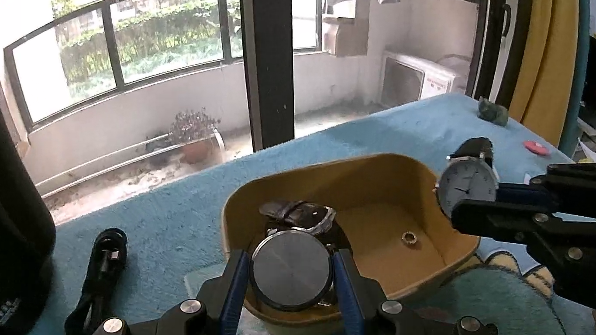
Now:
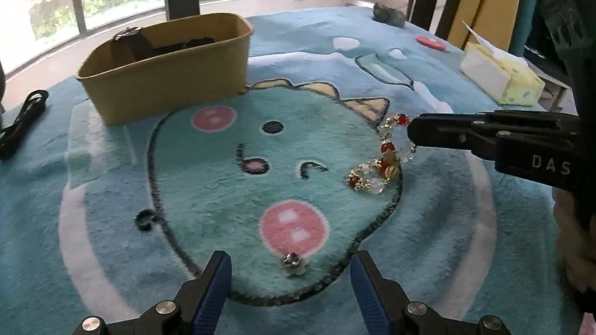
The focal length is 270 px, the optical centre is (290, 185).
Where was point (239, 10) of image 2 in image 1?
hidden
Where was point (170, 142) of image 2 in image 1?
out of view
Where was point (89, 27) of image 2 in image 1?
[127, 81]
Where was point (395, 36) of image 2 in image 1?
[508, 143]
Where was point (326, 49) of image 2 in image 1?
hidden
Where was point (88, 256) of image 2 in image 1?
out of view
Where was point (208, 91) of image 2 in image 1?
[423, 295]
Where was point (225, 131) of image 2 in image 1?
out of view
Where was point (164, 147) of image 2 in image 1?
out of view
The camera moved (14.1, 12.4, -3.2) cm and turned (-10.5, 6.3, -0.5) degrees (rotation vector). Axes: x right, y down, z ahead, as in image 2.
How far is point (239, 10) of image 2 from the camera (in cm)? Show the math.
Match in image 1: hidden, so can't triangulate
Estimated depth ≈ 160.5 cm
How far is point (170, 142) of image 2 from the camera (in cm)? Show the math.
Match in image 1: out of view, so can't triangulate
Estimated depth ≈ 18.3 cm
